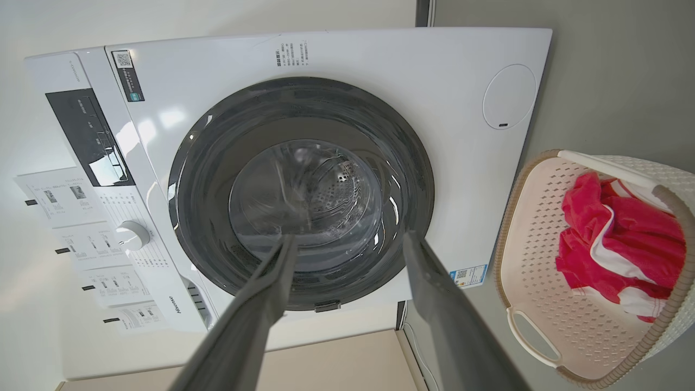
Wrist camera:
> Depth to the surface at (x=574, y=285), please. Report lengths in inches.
18.0 in
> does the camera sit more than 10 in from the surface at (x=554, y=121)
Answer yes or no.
Yes
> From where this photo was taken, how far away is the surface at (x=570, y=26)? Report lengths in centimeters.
42.2 cm
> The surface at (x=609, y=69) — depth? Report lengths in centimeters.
37.7 cm
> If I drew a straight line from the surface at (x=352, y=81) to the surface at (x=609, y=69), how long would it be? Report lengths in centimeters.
38.4 cm
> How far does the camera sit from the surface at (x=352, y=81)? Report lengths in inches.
16.4 in
